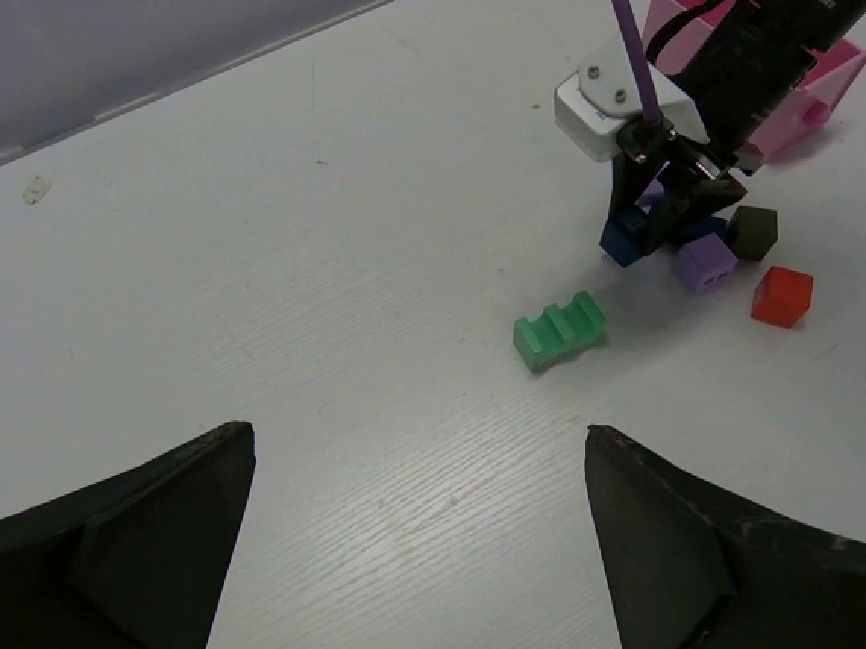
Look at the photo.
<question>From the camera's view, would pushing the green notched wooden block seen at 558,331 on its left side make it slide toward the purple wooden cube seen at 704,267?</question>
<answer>yes</answer>
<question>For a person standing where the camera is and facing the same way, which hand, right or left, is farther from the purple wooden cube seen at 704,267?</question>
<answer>left</answer>
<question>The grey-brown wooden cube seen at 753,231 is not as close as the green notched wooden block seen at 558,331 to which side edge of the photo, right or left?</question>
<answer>left</answer>
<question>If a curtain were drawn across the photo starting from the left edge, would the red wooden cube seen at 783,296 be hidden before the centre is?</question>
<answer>no</answer>
